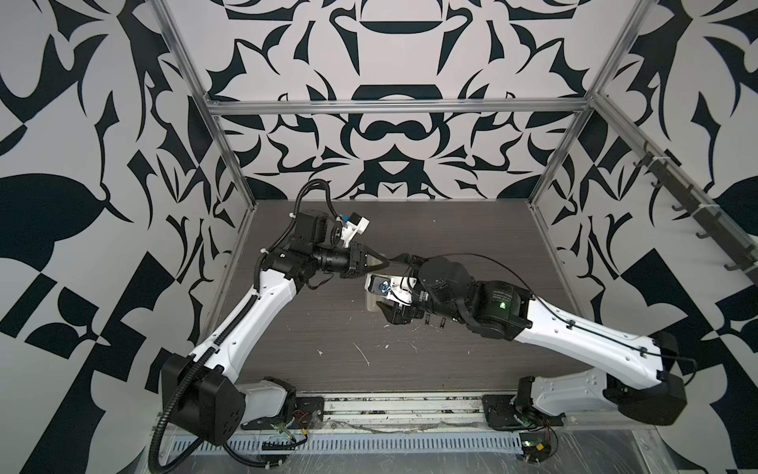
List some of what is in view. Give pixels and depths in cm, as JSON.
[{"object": "aluminium frame back bar", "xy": [218, 108], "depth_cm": 94.2}]
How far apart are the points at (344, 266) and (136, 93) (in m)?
0.639
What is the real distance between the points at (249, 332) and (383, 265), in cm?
31.5
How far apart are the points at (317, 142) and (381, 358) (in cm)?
75.2
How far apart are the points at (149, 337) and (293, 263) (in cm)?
47.3
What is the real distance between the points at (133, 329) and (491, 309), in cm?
77.4
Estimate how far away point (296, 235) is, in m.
0.598
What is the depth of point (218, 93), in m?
0.934
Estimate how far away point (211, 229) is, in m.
1.001
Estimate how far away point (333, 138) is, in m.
1.061
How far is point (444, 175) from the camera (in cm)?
118.1
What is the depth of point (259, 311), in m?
0.476
